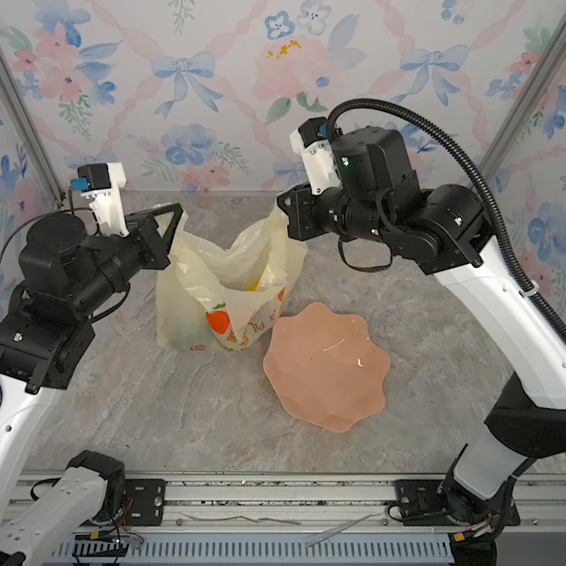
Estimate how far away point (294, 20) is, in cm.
92.4
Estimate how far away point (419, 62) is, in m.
0.99
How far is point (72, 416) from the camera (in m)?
0.85
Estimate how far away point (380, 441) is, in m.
0.83
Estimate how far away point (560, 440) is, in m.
0.43
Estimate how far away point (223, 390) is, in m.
0.89
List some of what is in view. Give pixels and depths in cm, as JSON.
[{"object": "aluminium base rail", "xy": [211, 519], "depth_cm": 74.4}]
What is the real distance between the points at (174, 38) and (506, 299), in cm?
82.7
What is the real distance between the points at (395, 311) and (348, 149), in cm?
66.9
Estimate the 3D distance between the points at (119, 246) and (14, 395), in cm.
19.1
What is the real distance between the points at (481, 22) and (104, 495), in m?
1.13
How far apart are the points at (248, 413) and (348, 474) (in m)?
0.21
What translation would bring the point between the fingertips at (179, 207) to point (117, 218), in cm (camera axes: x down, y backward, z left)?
1.9, 8.7, 6.3
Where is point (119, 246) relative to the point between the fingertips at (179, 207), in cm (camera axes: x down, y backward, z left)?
5.3, 9.0, 5.9
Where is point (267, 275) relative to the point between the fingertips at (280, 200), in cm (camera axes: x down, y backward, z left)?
12.1, -10.8, 1.2
